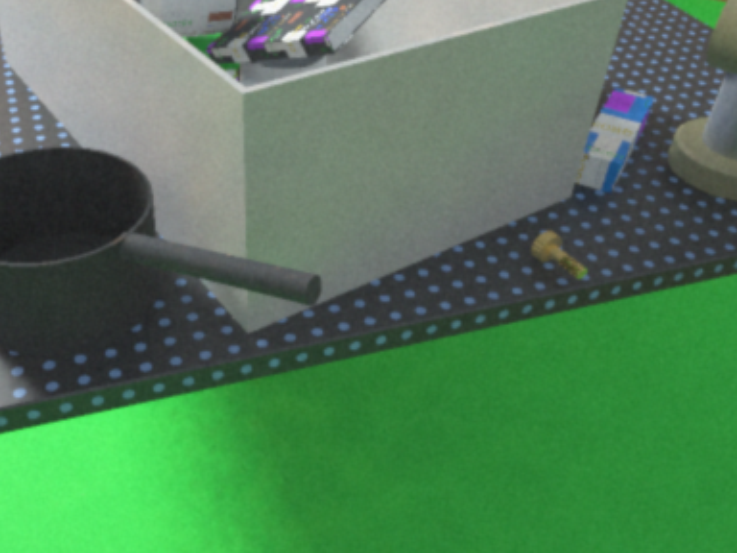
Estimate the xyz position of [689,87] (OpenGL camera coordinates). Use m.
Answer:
(0.424, 0.250, -1.125)

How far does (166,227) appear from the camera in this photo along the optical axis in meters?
0.763

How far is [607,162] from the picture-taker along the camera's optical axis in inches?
34.86

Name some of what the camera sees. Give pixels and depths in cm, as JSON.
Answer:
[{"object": "box", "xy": [613, 139], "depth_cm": 91.9}, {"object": "bolt", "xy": [551, 252], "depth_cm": 78.3}, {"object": "book", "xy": [306, 16], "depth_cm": 78.9}]

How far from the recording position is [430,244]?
781mm

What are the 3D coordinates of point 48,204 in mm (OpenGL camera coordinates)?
(-295, 66, -743)

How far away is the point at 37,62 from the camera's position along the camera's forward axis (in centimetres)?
92.4

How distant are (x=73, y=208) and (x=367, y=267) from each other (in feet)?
0.915

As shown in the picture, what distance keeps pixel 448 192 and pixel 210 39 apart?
32.7cm

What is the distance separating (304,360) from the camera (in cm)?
69.3

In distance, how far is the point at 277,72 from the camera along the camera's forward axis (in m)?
0.832

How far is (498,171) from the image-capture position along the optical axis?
78.3 centimetres

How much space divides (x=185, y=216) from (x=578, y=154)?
0.407m

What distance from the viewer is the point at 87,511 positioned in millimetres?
1448
